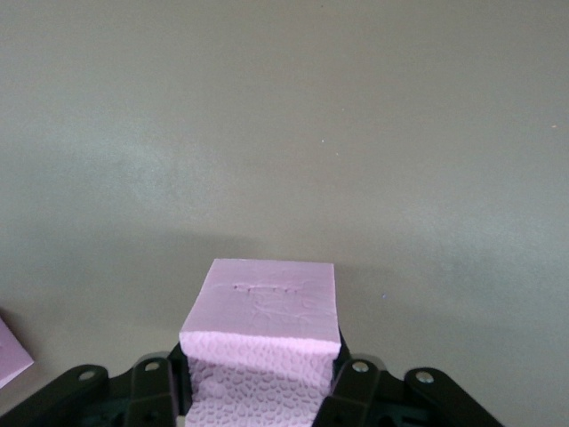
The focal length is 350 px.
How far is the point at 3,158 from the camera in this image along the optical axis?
0.272 metres

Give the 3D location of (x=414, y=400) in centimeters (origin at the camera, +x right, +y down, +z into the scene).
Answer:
(3.6, 5.1, 9.6)

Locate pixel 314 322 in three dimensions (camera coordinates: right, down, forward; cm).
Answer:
(1.0, 3.8, 12.3)

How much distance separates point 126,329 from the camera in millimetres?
270

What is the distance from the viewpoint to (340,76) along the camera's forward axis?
26.3 cm

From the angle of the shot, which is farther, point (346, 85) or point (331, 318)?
point (346, 85)

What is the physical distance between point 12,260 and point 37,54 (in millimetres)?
164

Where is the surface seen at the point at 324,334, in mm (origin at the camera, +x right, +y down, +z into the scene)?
(13, 40, 118)

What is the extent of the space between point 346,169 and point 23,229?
0.852 ft

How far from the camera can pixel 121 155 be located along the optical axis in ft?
0.882

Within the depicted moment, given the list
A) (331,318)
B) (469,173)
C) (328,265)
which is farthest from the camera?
(469,173)

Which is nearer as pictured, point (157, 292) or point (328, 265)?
point (328, 265)

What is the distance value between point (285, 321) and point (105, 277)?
8.10 inches

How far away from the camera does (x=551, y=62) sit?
0.257 meters

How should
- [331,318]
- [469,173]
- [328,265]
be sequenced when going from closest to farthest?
[331,318] < [328,265] < [469,173]

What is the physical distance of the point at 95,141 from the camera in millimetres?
269

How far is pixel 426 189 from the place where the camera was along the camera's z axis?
26.1cm

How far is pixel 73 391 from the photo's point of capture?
9.1cm

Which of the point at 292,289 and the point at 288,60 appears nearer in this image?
the point at 292,289

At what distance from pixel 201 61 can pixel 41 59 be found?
0.128 m

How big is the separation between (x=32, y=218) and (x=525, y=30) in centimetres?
40.8

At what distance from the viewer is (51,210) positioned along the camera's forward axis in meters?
0.271
